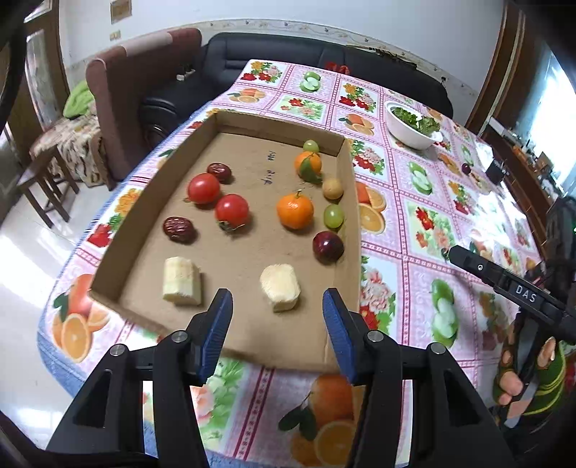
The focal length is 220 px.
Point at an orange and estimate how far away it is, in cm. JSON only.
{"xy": [295, 208], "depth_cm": 20.6}
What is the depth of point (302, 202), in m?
0.21
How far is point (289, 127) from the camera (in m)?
0.30
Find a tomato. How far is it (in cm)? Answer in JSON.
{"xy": [202, 187], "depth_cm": 20.9}
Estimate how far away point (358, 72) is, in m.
1.07
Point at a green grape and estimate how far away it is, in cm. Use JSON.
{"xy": [333, 213], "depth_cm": 22.4}
